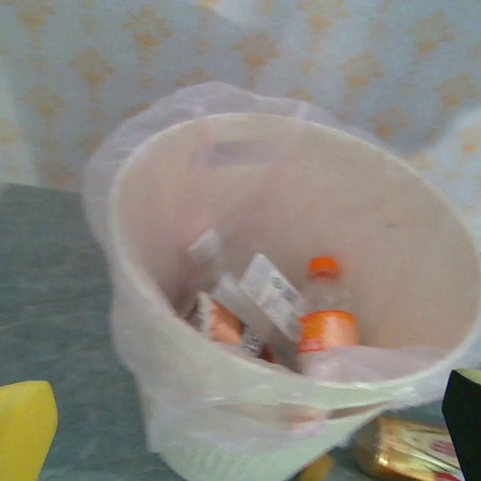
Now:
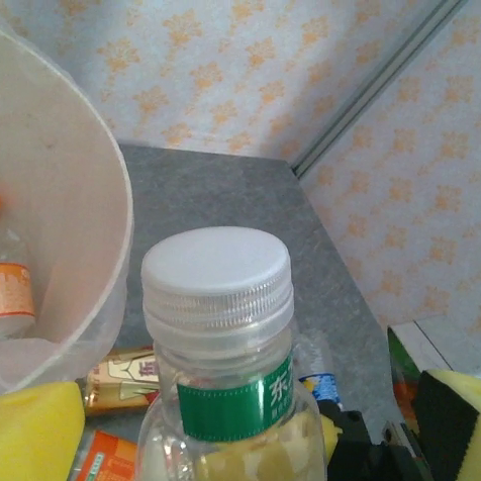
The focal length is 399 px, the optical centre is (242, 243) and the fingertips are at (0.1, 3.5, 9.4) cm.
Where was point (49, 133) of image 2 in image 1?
[395, 216]
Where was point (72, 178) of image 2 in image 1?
[412, 249]
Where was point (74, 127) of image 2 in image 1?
[421, 211]
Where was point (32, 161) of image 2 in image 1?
[374, 237]
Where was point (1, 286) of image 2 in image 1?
[343, 328]
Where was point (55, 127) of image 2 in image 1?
[402, 211]
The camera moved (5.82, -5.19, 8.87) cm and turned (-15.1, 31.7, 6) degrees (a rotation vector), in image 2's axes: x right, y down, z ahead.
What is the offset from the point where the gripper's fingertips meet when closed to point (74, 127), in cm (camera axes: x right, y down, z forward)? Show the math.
Match in image 1: (421, 211)
Lens distortion: small
Without the rotation = (421, 211) rotated by (15.1, -31.7, -6) degrees = (182, 98)
Disparity in x = 182 - 74 = 108 px
Pixels from centre = 182 - 242 = -60 px
Depth = (focal length · move right - pixels from centre · move ahead) / disparity = (399 · 5.82 - (-60) · 8.87) / 108 = (2322.18 - (-532.2)) / 108 = 2854.38 / 108 = 26.4 cm
Right of the camera = (x - centre x) · depth / focal length = (74 - 242) · 26.4 / 399 = -11.1 cm
Down from the camera = (y - centre y) · depth / focal length = (127 - 243) · 26.4 / 399 = -7.7 cm
From the fingertips = (right, down, depth) - fingertips = (-11.1, -7.7, 26.4) - (0.1, 3.5, 9.4) = (-11.2, -11.2, 17.0) cm
If I closed now, would that point be between the fingertips? no
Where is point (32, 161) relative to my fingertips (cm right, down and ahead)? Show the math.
Match in image 1: (374, 237)
Lens distortion: small
Without the rotation = (374, 237) rotated by (15.1, -31.7, -6) degrees = (140, 125)
Disparity in x = 140 - 32 = 108 px
Pixels from centre = 140 - 242 = -102 px
Depth = (focal length · move right - pixels from centre · move ahead) / disparity = (399 · 5.82 - (-102) · 8.87) / 108 = (2322.18 - (-904.74)) / 108 = 3226.92 / 108 = 29.9 cm
Right of the camera = (x - centre x) · depth / focal length = (32 - 242) · 29.9 / 399 = -15.7 cm
Down from the camera = (y - centre y) · depth / focal length = (161 - 243) · 29.9 / 399 = -6.1 cm
From the fingertips = (right, down, depth) - fingertips = (-15.7, -6.1, 29.9) - (0.1, 3.5, 9.4) = (-15.8, -9.6, 20.5) cm
If I closed now, would that point be between the fingertips? no
